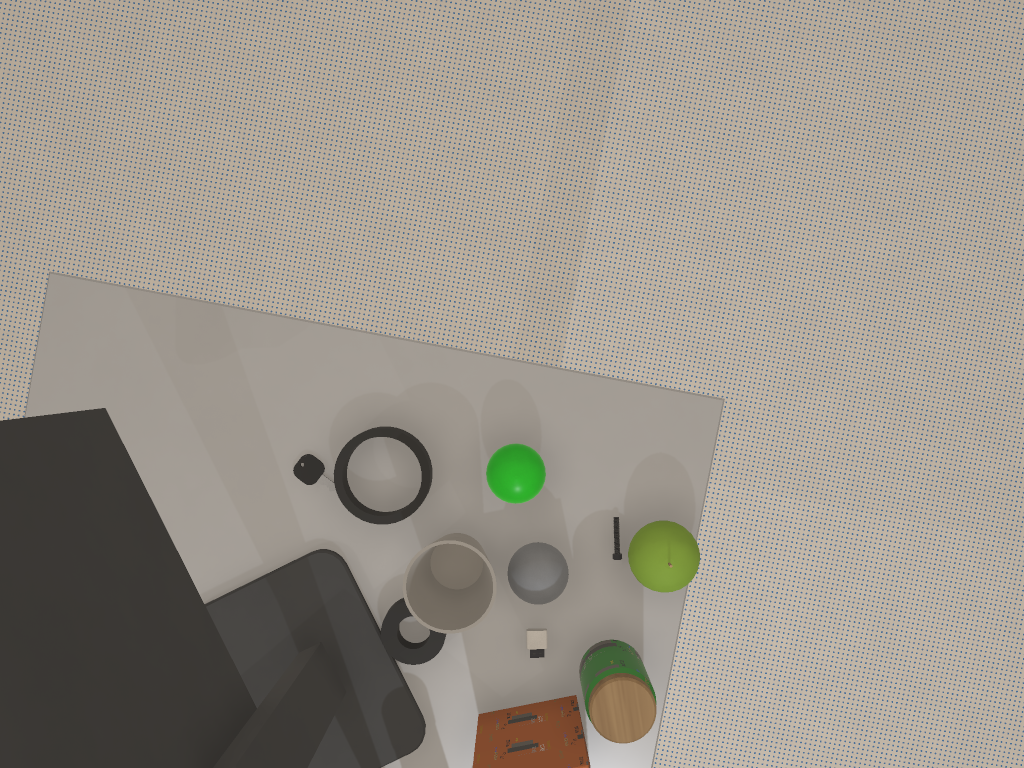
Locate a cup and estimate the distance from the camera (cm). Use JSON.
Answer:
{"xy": [450, 584], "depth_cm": 89.2}

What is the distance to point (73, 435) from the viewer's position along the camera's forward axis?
2.217 ft

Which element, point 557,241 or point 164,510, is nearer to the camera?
point 164,510

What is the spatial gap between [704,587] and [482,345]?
24.66 inches

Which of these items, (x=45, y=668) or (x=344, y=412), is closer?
(x=45, y=668)

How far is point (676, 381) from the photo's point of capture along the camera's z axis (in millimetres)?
1729

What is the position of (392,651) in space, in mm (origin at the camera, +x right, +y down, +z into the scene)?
(-115, 258, 880)

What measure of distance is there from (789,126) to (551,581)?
3.940 feet

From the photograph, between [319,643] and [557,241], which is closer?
[319,643]

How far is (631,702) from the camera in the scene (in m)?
0.79

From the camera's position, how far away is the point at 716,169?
1.72 meters

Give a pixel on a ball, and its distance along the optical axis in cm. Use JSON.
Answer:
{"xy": [515, 473], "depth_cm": 83.6}

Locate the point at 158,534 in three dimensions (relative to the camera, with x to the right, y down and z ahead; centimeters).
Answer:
(-28.3, 12.1, 73.1)

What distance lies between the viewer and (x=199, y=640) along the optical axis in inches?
28.06

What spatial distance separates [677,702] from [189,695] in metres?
1.28

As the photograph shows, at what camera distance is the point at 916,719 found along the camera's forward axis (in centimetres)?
174.5

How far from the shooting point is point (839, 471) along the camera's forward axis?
173.2 centimetres

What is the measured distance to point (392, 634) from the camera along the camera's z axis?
87.9 cm

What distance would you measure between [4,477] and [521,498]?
430mm
